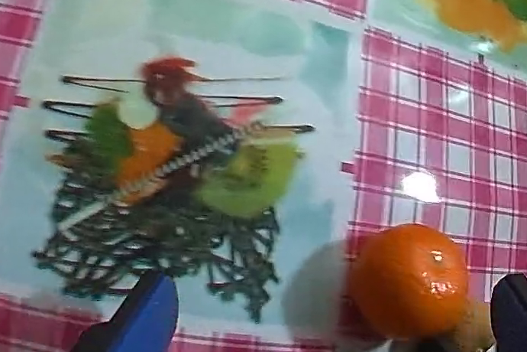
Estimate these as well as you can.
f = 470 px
### Does the orange at (409, 272) fit in 20 millimeters of space side to side?
no

### What's the depth to the orange at (409, 272), in millimetres?
Close to 136 millimeters.

